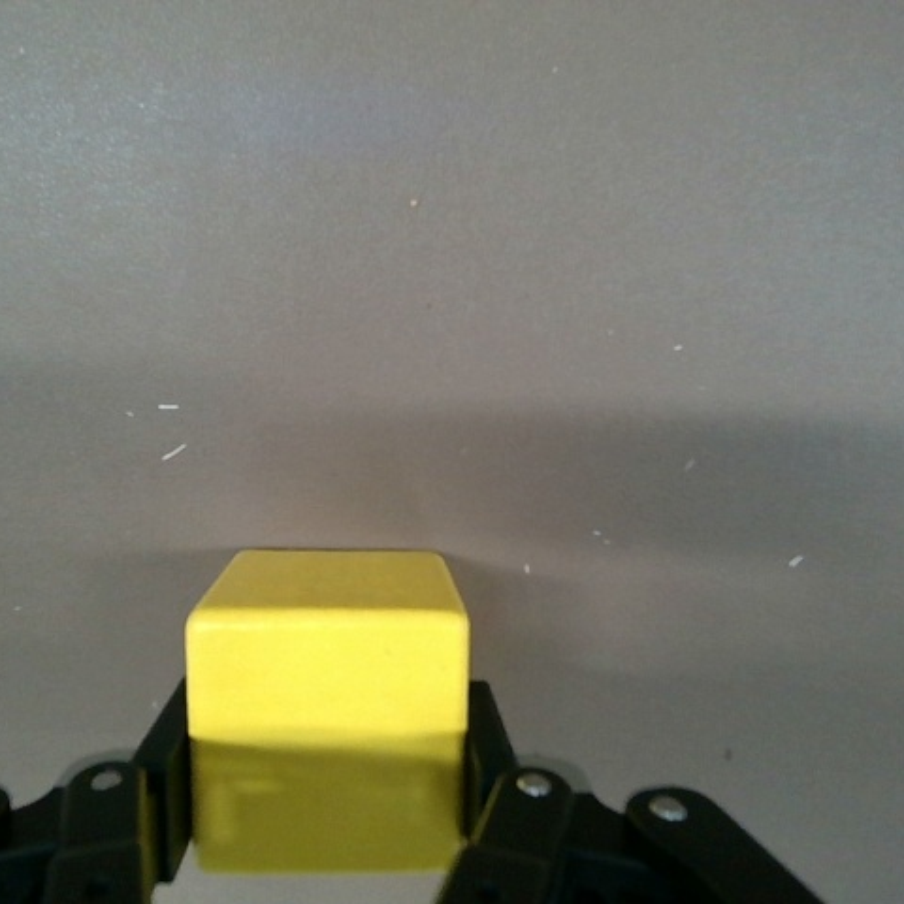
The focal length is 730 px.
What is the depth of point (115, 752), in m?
0.188
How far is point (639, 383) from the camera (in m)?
0.163
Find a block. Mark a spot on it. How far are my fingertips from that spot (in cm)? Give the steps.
Where the fingertips would meet: at (341, 720), depth ~ 16.4 cm
Block: at (328, 654), depth ~ 13.3 cm
Forward = object depth - fingertip depth = 13.3 - 16.4 = -3.1 cm
Right of the fingertips ~ 0.0 cm
Down from the fingertips ~ -2.3 cm
Straight-line distance = sqrt(forward**2 + right**2 + down**2) = sqrt((-3.1)**2 + 0.0**2 + (-2.3)**2) = 3.9 cm
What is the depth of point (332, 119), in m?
0.155
